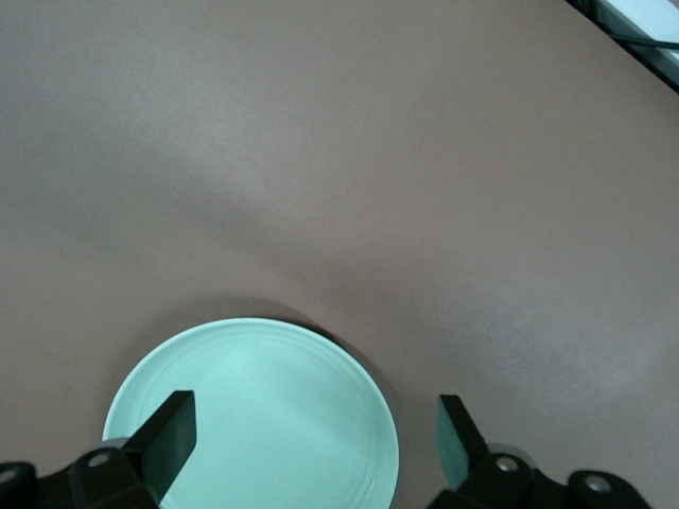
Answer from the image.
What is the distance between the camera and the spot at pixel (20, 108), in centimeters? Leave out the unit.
27.3
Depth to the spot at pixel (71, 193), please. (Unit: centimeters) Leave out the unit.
28.0
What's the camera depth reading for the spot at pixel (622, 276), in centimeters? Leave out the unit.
30.2
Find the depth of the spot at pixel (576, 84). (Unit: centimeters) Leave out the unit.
28.6
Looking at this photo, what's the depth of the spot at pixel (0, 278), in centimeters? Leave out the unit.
28.5
